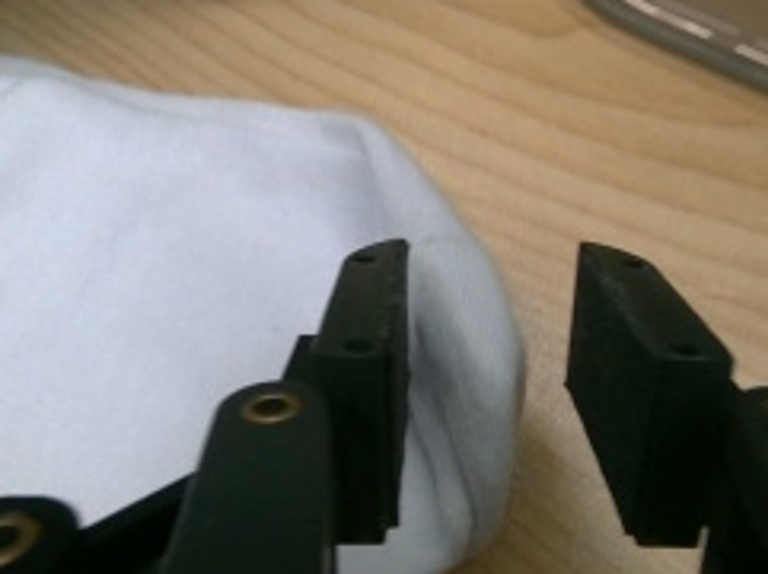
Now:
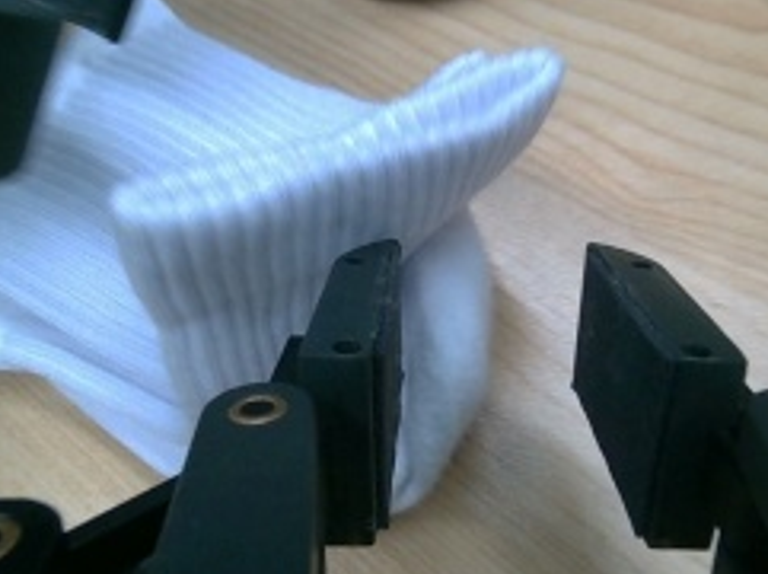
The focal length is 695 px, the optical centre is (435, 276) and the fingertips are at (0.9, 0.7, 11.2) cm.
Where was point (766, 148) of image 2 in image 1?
[532, 163]
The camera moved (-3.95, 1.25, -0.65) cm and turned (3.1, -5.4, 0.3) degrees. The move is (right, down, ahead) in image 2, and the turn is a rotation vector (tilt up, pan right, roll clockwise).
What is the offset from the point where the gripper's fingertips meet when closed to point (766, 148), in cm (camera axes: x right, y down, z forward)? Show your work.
Same point in image 1: (532, 163)
Lens distortion: small
Corrected for the turn = (532, 163) rotated by (-3.1, 5.4, -0.3) degrees = (598, 199)
Shift in x = 598 − 766 = -168 px
Pixels from centre = 598 − 435 = 163 px
Depth = (focal length × move right − pixels from centre × move ahead) ÷ shift = (695 × (-3.95) − 163 × (-0.65)) ÷ (-168) = (-2745.25 − (-105.95)) ÷ (-168) = -2639.3 ÷ (-168) = 15.7 cm
Right of the camera = (x − centre x) × depth ÷ focal length = (766 − 435) × 15.7 ÷ 695 = 7.5 cm
Down from the camera = (y − centre y) × depth ÷ focal length = (148 − 276) × 15.7 ÷ 695 = -2.9 cm
From the fingertips = (right, down, depth) − fingertips = (7.5, -2.9, 15.7) − (0.9, 0.7, 11.2) = (6.6, -3.6, 4.5) cm
Between the fingers? no
